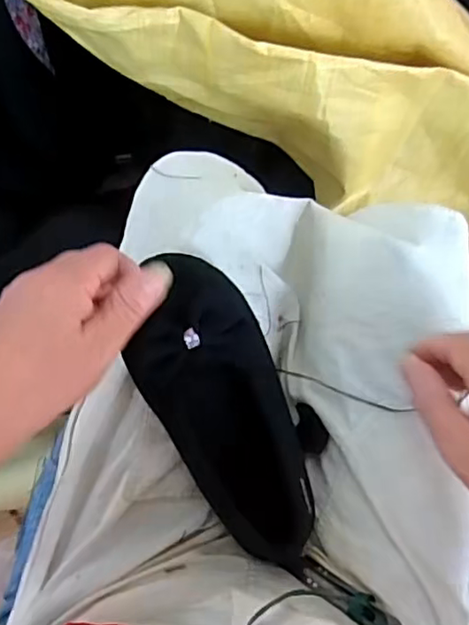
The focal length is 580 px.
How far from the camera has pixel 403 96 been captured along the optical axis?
0.63 meters

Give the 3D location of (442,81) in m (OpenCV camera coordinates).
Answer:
(0.215, -0.239, 0.618)

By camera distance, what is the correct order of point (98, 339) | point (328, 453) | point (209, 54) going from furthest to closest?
point (209, 54)
point (328, 453)
point (98, 339)

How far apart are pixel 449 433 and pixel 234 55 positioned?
1.327 feet

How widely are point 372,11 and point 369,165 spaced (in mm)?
174

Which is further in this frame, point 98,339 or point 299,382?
point 299,382

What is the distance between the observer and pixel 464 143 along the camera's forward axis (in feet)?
2.21

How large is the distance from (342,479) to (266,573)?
8.6cm

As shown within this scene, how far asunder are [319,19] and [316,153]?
5.34 inches

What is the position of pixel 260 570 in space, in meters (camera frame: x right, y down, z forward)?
(0.018, 0.180, 0.406)

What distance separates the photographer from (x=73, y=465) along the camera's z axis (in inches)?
16.52

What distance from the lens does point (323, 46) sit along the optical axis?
24.50 inches

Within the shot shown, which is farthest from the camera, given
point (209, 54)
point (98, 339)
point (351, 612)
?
point (209, 54)

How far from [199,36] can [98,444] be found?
397mm

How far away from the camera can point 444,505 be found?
413 millimetres

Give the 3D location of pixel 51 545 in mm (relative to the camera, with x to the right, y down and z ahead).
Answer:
(-131, 167, 411)

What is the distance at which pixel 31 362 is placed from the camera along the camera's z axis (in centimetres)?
30.2

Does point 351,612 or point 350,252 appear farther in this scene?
point 350,252

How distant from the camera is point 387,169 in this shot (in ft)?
2.33

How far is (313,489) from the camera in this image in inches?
17.38

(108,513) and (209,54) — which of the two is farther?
(209,54)

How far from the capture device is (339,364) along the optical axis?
0.44 meters

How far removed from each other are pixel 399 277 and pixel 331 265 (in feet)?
0.20
